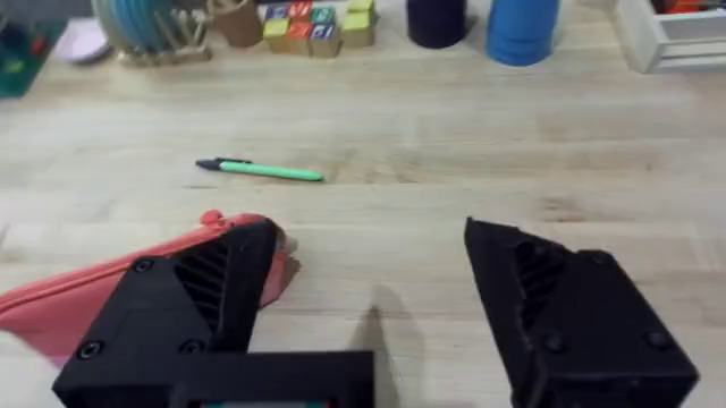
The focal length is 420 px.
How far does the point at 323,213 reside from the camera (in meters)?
0.42

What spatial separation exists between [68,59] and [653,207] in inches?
29.01

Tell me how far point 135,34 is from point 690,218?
636 mm

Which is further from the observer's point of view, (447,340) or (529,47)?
(529,47)

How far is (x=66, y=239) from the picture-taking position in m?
0.44

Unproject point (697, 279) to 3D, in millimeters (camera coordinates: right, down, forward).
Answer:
(273, 67, 344)

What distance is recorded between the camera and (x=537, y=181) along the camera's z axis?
406 mm

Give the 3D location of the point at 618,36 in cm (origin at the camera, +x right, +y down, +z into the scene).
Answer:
(29.6, -19.1, 49.0)

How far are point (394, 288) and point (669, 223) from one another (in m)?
0.25

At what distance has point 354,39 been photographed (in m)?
0.52

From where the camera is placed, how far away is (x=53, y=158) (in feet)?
1.64

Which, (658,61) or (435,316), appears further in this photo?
(658,61)

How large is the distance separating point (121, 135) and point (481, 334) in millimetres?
466

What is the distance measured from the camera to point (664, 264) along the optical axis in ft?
1.16

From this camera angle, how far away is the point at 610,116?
0.43 metres

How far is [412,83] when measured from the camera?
49.2 cm

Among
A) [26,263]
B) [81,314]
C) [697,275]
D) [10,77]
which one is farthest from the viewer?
[10,77]

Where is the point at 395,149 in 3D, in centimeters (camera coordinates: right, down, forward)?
(2.9, -5.3, 44.6)

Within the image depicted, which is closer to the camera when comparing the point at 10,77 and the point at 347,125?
the point at 347,125

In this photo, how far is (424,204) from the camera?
40.9 centimetres

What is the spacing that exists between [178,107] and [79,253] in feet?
0.67

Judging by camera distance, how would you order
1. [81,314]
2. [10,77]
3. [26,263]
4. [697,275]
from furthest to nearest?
[10,77]
[26,263]
[697,275]
[81,314]

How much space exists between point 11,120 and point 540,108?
0.66 m
